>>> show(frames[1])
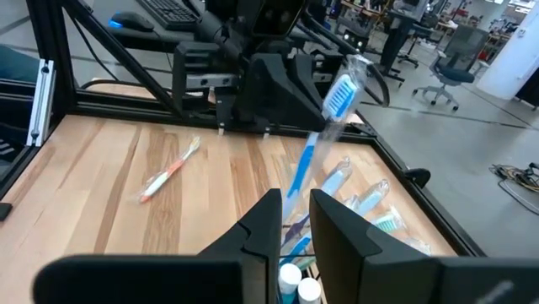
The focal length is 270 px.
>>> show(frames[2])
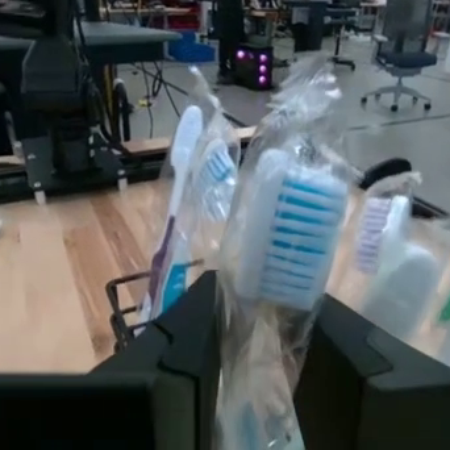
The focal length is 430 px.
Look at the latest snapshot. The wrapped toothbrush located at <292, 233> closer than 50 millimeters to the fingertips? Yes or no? Yes.
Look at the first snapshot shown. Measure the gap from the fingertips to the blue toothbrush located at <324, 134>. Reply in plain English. Straight-line range from the fingertips to the blue toothbrush located at <324, 134>: 119 millimeters.
